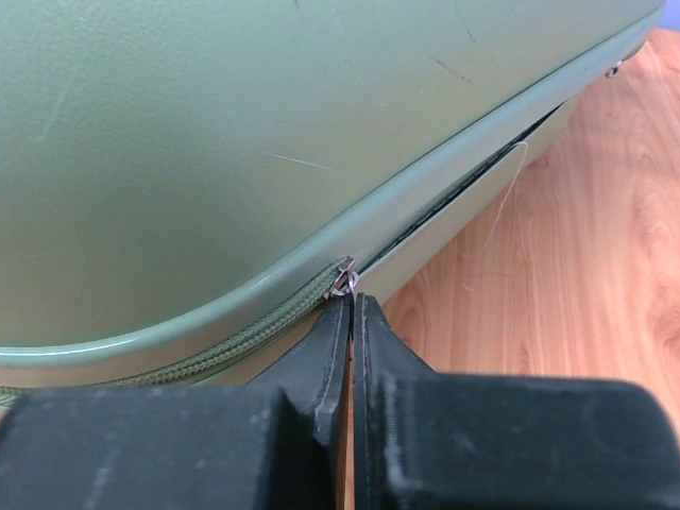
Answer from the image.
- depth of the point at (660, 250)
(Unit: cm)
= 31.0
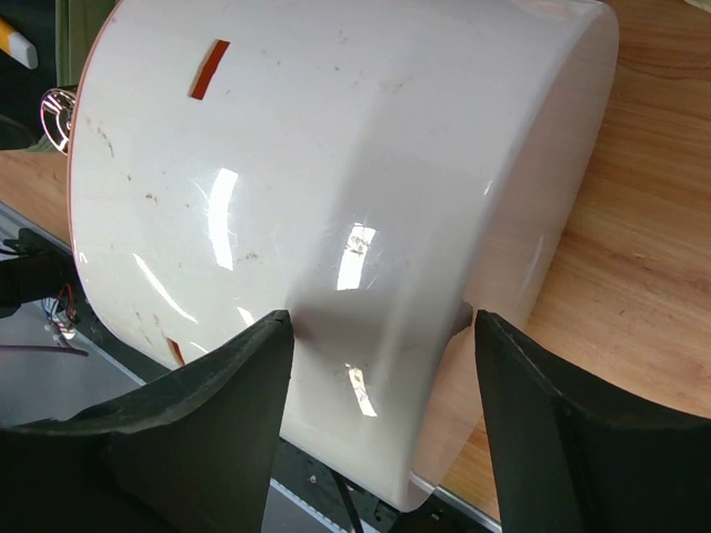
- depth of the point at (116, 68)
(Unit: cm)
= 17.9
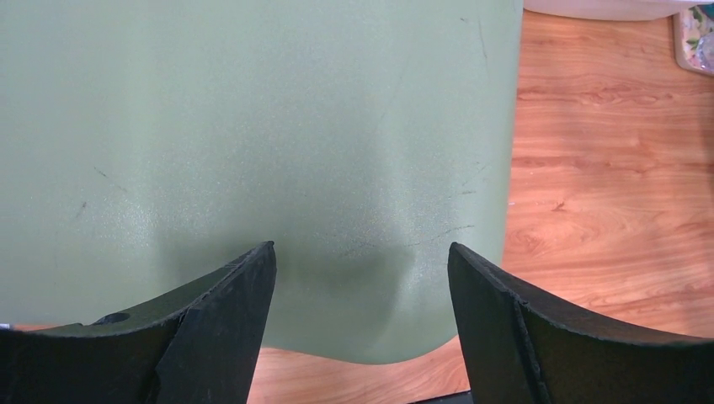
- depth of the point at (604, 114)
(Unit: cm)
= 52.5
